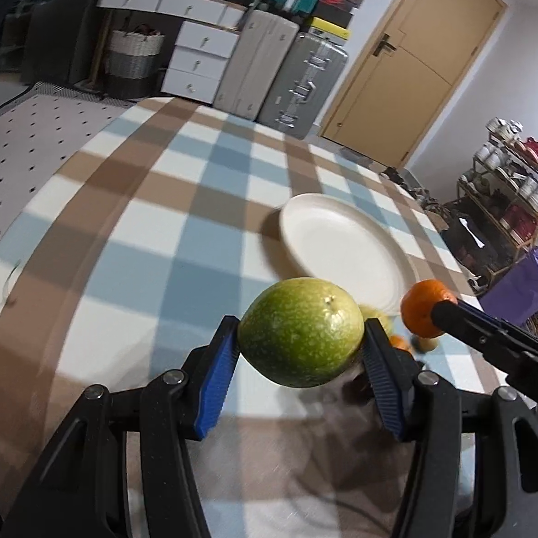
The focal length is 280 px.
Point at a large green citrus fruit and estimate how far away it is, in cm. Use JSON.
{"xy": [301, 332], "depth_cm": 9.7}
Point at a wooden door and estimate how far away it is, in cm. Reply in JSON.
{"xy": [405, 77], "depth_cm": 192.4}
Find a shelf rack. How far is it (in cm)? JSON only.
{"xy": [519, 191], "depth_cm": 117.4}
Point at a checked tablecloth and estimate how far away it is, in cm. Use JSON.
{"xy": [148, 218], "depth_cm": 25.1}
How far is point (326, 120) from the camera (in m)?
2.17
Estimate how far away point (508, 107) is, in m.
1.53
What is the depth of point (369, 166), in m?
2.24
